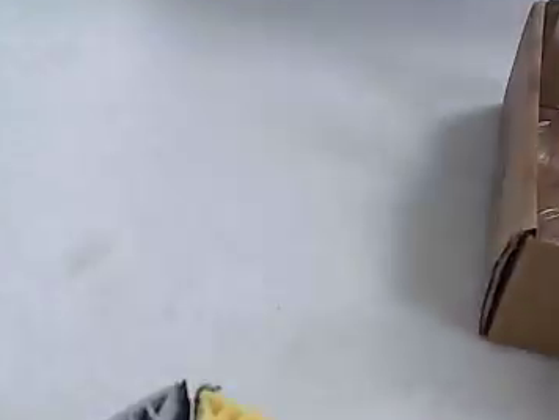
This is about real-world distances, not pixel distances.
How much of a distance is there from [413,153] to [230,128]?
0.310 feet

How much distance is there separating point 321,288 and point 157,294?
69mm

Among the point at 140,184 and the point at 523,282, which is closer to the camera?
the point at 523,282

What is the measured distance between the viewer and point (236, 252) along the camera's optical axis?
0.312m

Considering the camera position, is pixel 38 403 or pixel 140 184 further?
pixel 140 184

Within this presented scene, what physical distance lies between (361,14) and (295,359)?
0.877ft

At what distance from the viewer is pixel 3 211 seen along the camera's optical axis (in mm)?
321

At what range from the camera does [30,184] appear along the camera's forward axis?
0.334 m

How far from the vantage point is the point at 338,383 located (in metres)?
0.264

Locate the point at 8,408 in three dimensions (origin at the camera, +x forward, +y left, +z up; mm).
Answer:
(250, 99, -72)

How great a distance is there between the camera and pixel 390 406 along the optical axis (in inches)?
10.16

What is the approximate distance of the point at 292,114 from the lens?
38.3 cm

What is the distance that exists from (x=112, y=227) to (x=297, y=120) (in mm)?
118

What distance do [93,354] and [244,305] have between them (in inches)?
2.51

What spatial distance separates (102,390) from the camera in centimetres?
25.7

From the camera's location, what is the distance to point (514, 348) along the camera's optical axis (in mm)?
280

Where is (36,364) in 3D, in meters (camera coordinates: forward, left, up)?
(0.265, 0.093, -0.059)

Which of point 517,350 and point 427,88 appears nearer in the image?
point 517,350

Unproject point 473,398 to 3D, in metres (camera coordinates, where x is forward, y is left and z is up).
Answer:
(0.262, -0.071, -0.069)

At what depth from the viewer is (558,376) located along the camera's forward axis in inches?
10.70

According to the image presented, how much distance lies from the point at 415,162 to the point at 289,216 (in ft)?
0.245
